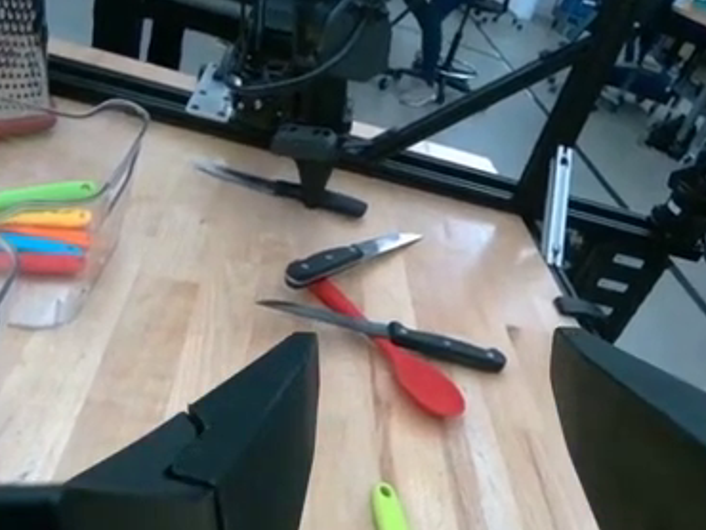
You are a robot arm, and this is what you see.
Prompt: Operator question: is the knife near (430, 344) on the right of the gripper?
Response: Yes.

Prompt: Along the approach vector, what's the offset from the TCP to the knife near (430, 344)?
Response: Ignoring sideways offset, the knife near (430, 344) is ahead of the fingertips along the gripper's axis by 13.6in.

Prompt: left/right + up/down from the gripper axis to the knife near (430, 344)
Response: The in-plane displacement from the gripper axis to the knife near (430, 344) amounts to 1.4in right and 7.5in down.

